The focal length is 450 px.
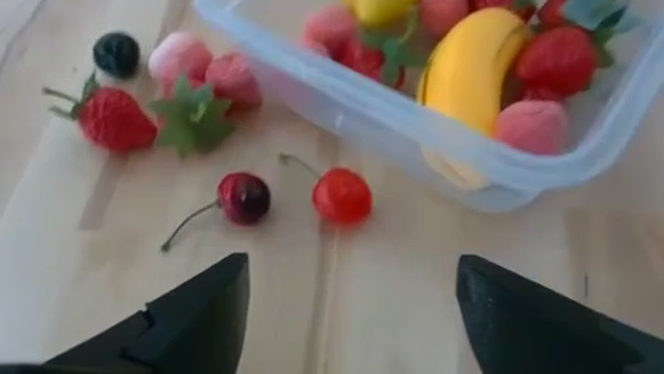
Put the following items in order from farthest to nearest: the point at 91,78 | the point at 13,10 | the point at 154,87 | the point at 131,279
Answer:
the point at 13,10
the point at 154,87
the point at 91,78
the point at 131,279

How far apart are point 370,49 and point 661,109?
140 mm

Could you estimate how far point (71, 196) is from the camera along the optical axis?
218 millimetres

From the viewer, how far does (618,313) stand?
174mm

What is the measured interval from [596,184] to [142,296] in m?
0.20

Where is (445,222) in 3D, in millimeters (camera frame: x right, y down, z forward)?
(49, 15, 197)

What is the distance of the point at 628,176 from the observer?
0.20m

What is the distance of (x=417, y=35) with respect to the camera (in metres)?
0.23

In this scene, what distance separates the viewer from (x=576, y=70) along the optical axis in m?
0.20

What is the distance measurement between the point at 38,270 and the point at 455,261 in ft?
0.61

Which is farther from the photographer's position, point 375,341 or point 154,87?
point 154,87

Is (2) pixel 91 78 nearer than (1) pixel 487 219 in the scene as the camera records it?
No

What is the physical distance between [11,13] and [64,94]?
0.10 m

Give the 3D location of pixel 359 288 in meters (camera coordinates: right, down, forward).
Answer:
(0.011, 0.041, 0.185)

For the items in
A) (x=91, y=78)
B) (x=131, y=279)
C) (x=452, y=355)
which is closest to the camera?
(x=452, y=355)

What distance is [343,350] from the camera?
6.82 inches

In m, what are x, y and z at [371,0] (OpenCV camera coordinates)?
(0.019, -0.092, 0.225)

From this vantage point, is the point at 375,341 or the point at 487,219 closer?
the point at 375,341

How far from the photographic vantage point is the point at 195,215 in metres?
0.21

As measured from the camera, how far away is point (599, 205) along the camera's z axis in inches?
7.71

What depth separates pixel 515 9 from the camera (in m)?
0.22

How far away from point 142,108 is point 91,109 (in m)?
0.04

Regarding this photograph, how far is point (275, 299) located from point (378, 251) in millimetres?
48
